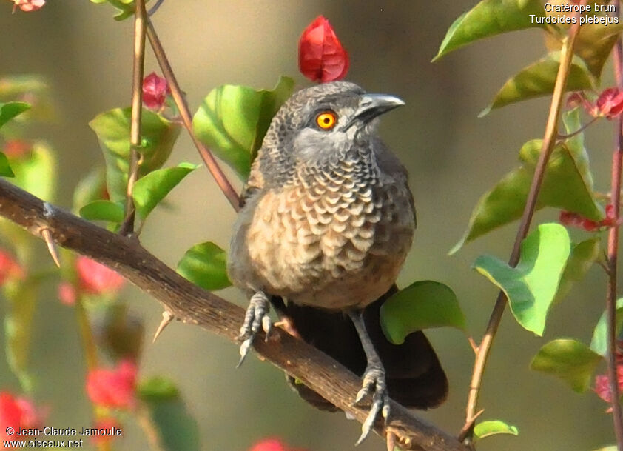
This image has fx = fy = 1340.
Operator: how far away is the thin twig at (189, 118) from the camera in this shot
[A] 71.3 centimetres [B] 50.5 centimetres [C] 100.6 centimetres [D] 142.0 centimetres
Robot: [B] 50.5 centimetres
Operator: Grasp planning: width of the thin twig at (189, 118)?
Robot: 0.3 centimetres
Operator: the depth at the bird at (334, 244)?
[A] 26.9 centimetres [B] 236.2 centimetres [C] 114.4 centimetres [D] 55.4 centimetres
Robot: [D] 55.4 centimetres
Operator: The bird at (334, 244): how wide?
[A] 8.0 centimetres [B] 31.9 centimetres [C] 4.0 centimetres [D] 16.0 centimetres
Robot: [A] 8.0 centimetres
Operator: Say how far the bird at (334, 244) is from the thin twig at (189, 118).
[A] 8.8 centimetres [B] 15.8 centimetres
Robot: [A] 8.8 centimetres
